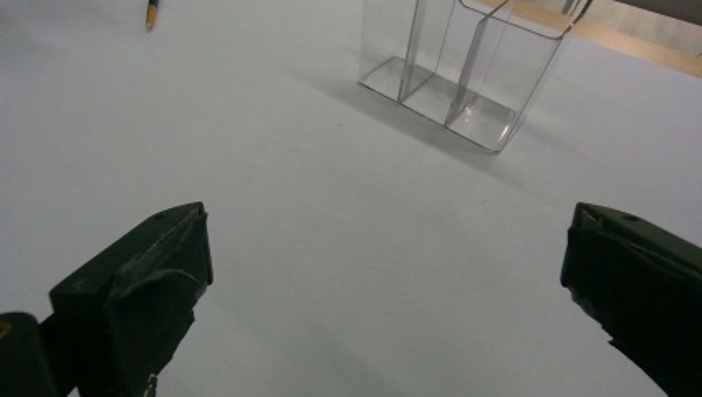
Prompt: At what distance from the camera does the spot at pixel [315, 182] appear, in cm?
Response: Roughly 22.9 centimetres from the viewpoint.

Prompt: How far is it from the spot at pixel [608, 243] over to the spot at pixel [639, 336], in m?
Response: They're about 0.018 metres apart.

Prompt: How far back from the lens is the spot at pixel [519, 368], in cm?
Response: About 16.8 centimetres.

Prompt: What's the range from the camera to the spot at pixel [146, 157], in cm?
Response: 23.4 centimetres from the camera.

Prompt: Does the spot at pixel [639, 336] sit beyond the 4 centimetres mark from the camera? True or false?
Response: true

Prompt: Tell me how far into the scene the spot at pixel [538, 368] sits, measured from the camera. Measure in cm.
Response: I'd estimate 16.8 centimetres.

